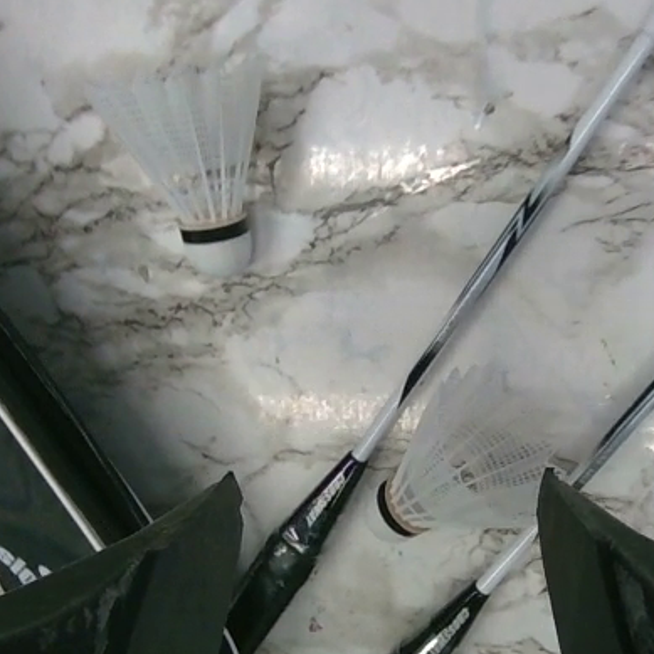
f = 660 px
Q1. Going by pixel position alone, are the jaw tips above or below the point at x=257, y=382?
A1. Below

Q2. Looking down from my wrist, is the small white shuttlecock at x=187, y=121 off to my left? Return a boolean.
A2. True

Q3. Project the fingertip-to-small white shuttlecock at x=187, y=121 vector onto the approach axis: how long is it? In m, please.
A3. 0.138 metres

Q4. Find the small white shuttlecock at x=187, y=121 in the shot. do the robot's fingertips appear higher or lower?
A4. Lower

